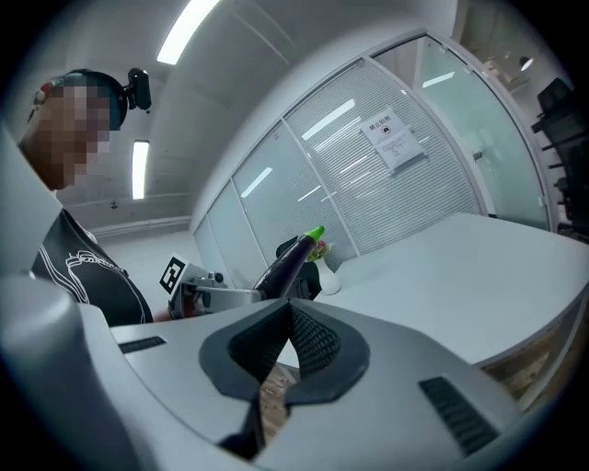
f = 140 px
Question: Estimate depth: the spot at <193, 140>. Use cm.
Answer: Roughly 217 centimeters.

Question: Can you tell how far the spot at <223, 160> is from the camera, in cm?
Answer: Roughly 209 centimeters.

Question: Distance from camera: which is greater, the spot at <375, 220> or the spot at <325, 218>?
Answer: The spot at <325, 218>.

